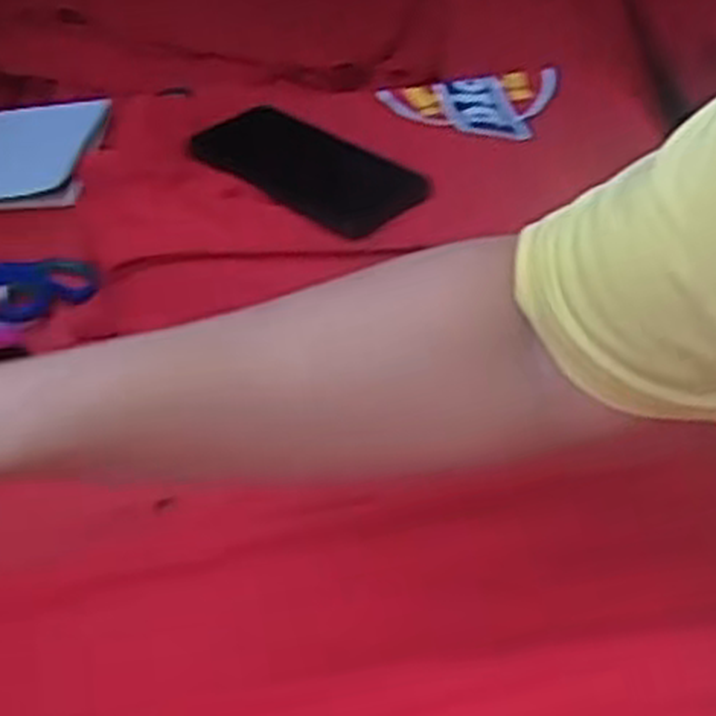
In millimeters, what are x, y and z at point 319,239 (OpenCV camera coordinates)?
(-25, -75, 662)

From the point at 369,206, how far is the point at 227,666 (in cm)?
31.2

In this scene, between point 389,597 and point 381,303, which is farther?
point 389,597

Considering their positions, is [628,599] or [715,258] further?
[628,599]

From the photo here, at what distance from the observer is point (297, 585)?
1.566 ft

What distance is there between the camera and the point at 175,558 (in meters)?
0.488

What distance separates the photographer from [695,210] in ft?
1.002

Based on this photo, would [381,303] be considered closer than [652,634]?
Yes

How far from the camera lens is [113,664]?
0.464m

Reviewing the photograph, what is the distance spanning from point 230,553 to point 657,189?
262mm

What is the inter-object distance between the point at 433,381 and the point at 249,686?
0.166m

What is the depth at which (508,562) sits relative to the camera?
0.482 metres

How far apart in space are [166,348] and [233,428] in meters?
0.036

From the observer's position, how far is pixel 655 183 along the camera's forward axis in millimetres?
326

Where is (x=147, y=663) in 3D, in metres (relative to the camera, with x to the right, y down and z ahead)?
(-0.092, 0.132, 0.462)

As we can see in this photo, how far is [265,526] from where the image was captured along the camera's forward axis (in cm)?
49.4

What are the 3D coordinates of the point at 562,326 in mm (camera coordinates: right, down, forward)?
(68, -11, 352)

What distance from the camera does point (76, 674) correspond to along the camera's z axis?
1.517 ft

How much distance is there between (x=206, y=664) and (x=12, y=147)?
0.667 meters

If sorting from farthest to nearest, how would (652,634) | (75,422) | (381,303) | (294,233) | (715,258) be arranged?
(294,233) > (652,634) > (381,303) > (75,422) > (715,258)

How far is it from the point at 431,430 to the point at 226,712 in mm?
158

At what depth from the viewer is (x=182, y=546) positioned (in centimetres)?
49.1

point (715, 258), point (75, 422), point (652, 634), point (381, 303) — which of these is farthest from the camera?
point (652, 634)
